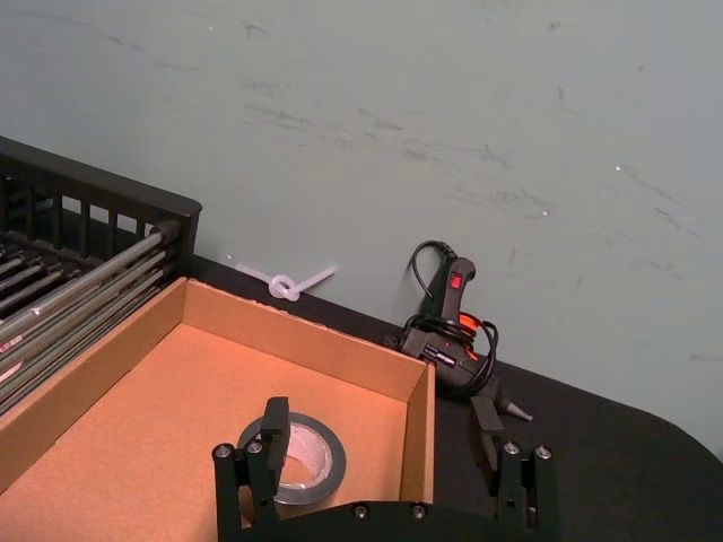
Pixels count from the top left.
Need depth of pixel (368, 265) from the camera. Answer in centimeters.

Approximately 41.6 centimeters.

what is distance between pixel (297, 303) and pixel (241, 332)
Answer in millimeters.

About 88 millimeters apart.

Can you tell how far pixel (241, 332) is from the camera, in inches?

13.4 inches, roughly.

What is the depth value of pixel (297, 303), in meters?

0.421 meters from the camera.

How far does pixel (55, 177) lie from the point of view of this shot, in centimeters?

About 32.1 centimeters.

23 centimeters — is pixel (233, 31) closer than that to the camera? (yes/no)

no

